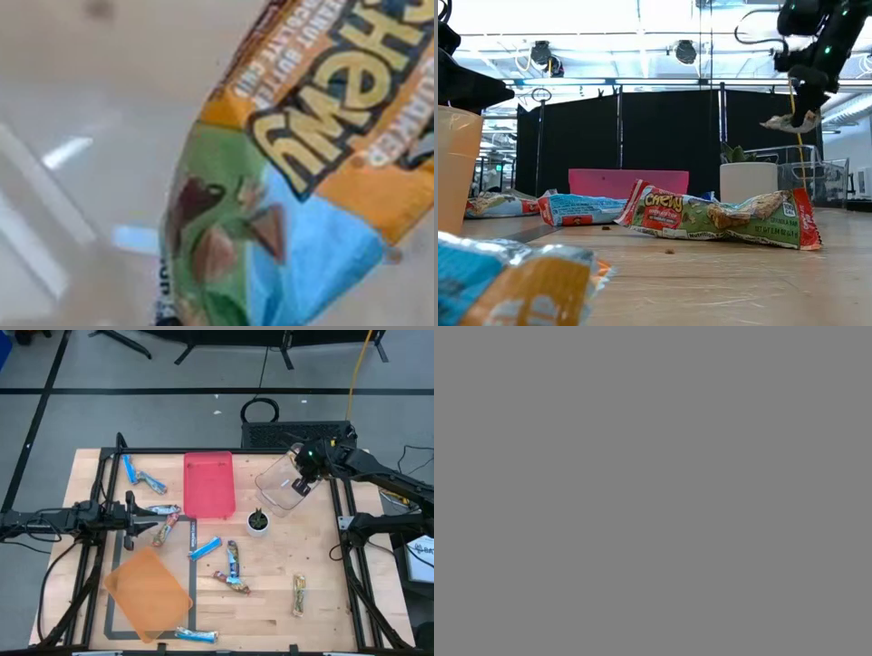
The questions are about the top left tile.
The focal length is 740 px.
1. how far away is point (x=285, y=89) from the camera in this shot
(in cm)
Point (x=285, y=89) sits about 9.3 centimetres away.
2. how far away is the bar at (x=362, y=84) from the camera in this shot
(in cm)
The bar at (x=362, y=84) sits about 9.2 centimetres away.
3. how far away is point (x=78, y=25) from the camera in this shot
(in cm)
Point (x=78, y=25) sits about 28.9 centimetres away.
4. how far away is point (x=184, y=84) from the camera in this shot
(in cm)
Point (x=184, y=84) sits about 29.4 centimetres away.
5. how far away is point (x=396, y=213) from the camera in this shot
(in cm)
Point (x=396, y=213) sits about 8.9 centimetres away.
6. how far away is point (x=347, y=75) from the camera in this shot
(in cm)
Point (x=347, y=75) sits about 9.3 centimetres away.
